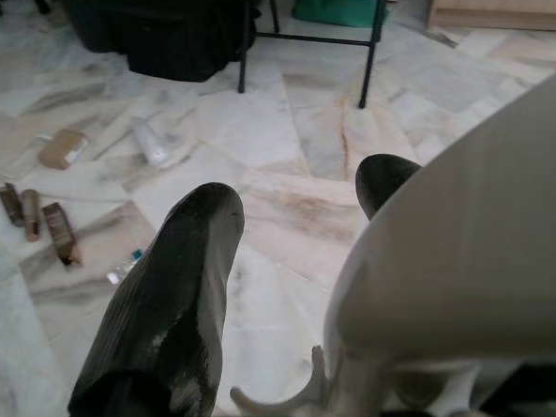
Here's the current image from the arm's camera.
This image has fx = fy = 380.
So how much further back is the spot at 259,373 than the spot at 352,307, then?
0.640 meters
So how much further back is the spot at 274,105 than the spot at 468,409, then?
1.150 meters
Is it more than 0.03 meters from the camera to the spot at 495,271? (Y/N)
Y
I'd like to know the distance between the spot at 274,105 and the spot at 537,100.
1.187 meters
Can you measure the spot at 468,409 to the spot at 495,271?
0.023 meters
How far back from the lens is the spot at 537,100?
0.068 meters
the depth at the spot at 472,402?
0.062 meters
